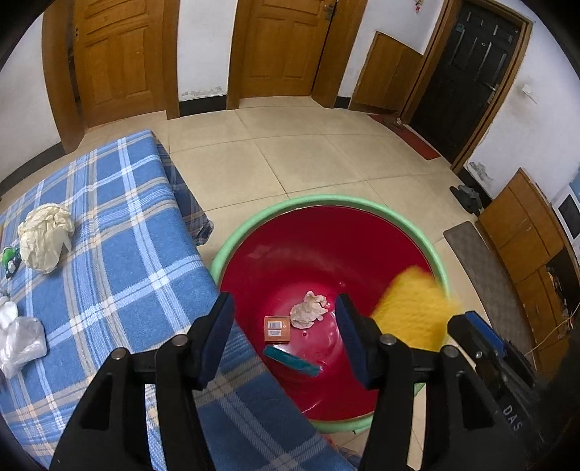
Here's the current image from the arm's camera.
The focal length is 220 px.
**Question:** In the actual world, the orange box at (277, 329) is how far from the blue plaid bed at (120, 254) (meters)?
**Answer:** 0.272 m

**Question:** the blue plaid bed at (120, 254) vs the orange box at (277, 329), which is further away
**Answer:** the orange box

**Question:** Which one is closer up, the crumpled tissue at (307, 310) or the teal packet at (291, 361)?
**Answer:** the teal packet

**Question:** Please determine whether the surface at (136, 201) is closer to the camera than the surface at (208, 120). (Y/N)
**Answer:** Y

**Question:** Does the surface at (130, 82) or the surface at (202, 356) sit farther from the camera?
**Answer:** the surface at (130, 82)

